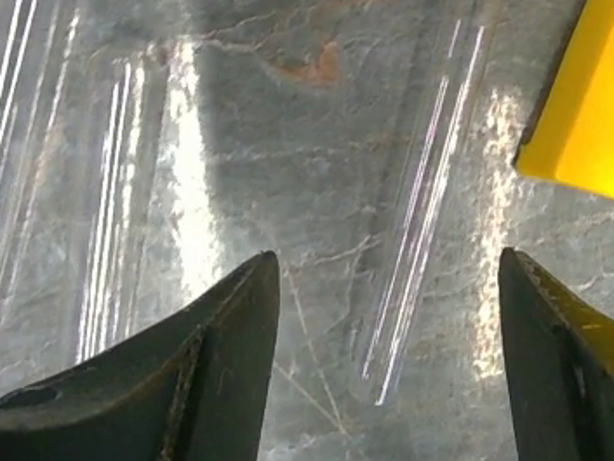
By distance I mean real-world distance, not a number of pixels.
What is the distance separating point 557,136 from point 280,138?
78mm

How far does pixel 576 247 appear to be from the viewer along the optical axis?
210mm

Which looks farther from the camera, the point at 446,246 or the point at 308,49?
the point at 446,246

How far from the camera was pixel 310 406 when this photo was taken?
228mm

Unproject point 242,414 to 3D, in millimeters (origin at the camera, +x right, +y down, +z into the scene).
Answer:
(-10, 30, 116)

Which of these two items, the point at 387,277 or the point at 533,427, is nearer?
the point at 533,427

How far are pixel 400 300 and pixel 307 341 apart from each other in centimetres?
3.2

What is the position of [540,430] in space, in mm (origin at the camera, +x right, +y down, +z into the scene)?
(37, 31, 105)

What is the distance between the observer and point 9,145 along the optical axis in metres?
0.192

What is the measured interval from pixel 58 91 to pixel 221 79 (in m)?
0.043

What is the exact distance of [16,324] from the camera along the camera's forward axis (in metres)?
0.213

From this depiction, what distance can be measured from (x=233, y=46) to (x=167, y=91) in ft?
0.071

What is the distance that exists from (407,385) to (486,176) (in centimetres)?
7.5

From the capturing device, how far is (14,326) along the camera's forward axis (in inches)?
8.38

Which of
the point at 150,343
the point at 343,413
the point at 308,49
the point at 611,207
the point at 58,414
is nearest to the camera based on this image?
the point at 58,414

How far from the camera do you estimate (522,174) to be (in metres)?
0.199

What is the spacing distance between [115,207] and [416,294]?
93mm

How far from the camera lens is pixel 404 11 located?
18.1 cm

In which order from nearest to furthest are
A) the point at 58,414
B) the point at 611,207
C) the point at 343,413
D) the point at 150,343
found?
1. the point at 58,414
2. the point at 150,343
3. the point at 611,207
4. the point at 343,413

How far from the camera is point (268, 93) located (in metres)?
0.189

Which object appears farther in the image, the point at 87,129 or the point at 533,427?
the point at 87,129

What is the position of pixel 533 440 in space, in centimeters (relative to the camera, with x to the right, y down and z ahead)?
(3.7, 3.5, 11.0)

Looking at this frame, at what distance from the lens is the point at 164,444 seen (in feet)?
0.260
